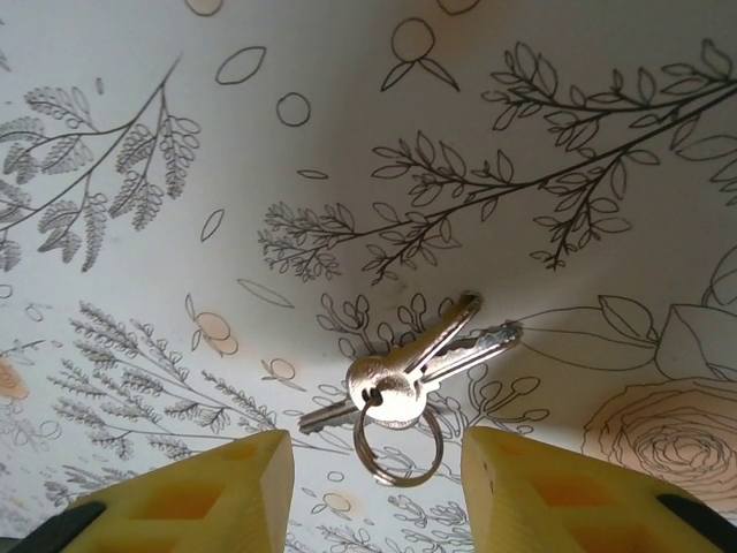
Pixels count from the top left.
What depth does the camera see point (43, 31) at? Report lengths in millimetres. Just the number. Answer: 83
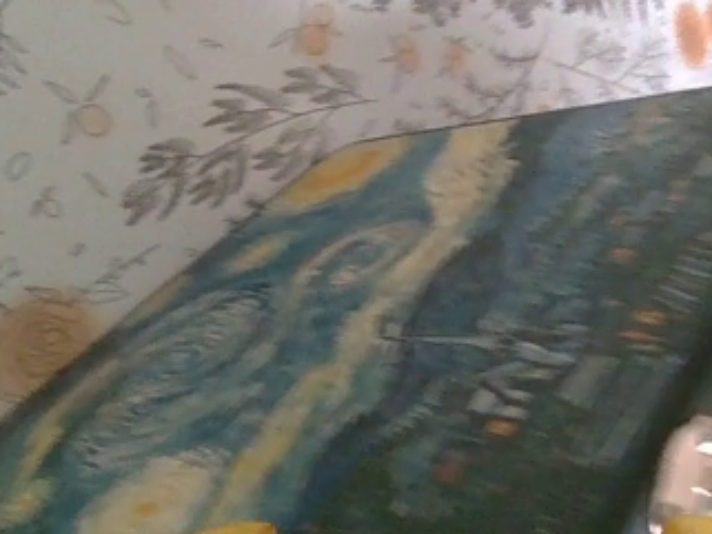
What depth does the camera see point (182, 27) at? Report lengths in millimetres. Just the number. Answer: 276
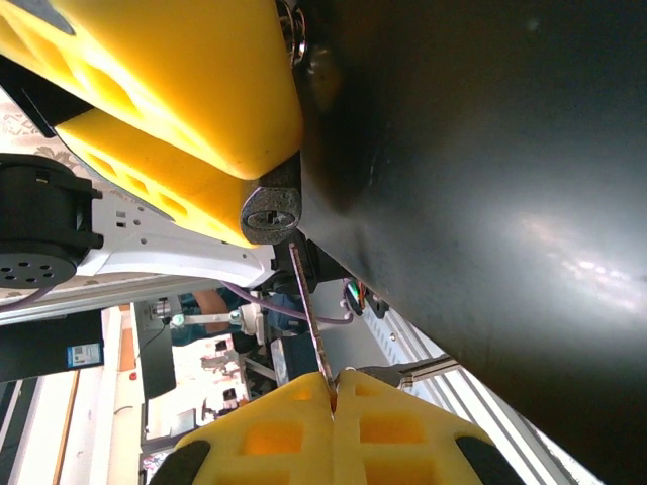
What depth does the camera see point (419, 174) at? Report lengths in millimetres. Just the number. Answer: 68
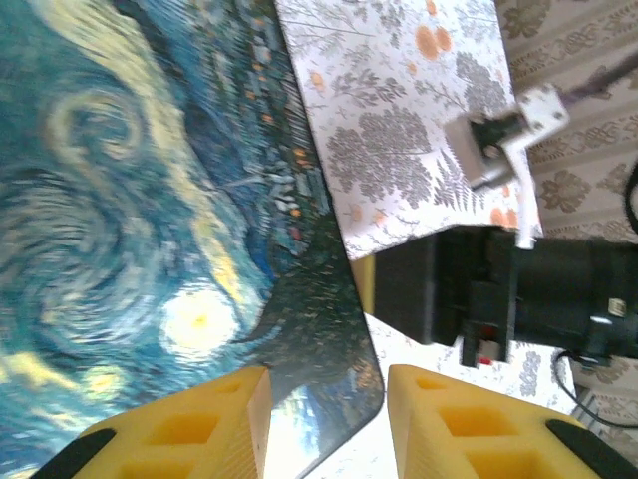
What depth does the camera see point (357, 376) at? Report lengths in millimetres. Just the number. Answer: 204
